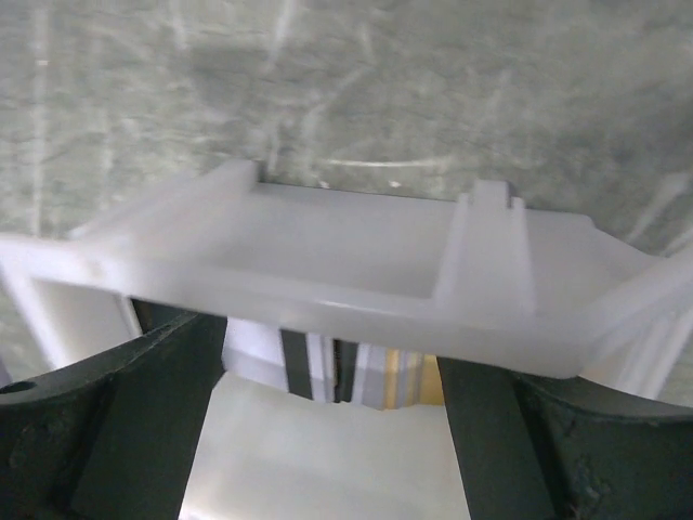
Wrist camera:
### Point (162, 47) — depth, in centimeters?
15 cm

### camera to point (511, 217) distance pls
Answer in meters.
0.12 m

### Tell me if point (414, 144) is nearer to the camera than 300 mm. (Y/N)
Y

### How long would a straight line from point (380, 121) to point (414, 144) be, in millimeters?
14 mm

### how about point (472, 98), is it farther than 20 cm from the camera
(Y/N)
N

